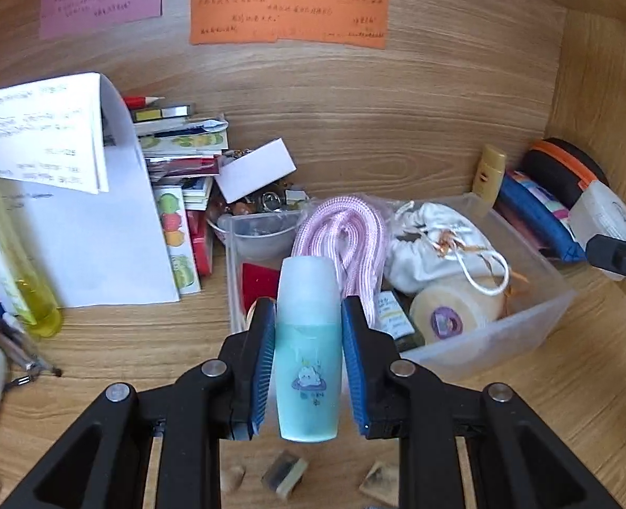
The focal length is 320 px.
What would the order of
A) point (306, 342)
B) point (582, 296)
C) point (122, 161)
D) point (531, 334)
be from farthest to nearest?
point (582, 296), point (531, 334), point (122, 161), point (306, 342)

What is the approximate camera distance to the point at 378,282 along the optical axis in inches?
9.20

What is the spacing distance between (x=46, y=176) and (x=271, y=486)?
0.750 feet

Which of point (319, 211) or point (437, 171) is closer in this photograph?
point (319, 211)

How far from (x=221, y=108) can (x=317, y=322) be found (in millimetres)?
278

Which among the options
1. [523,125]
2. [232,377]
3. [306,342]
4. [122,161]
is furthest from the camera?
[523,125]

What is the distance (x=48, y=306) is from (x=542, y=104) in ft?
2.282

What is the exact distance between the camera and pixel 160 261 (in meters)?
0.258

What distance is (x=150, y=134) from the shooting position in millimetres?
236

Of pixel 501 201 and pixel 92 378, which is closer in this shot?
pixel 92 378

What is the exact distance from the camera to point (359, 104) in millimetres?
340

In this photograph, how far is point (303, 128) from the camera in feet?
1.126

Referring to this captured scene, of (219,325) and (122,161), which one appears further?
(219,325)

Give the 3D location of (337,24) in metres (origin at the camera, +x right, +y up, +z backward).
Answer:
(0.027, 0.237, -0.275)

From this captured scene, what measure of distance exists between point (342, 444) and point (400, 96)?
0.360m

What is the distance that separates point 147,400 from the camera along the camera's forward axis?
0.241ft

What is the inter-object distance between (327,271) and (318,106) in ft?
0.855

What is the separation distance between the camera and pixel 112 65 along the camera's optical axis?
244 mm

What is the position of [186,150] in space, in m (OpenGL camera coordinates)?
(-0.096, 0.077, -0.224)

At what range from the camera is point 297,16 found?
263 millimetres

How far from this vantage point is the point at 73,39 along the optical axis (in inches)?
8.21

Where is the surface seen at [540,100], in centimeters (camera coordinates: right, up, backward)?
(36.2, 23.2, -37.6)

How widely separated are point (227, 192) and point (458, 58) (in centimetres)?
32.4
